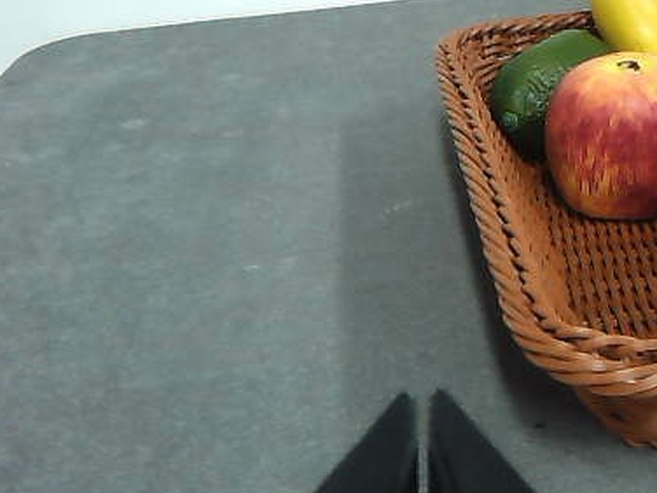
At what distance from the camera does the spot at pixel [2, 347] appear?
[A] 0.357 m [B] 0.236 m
A

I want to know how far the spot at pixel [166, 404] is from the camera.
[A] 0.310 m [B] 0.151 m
A

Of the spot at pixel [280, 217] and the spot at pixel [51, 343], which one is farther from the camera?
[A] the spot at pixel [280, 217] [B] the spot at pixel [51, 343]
A

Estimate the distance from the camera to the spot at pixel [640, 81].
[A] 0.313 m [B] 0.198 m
A

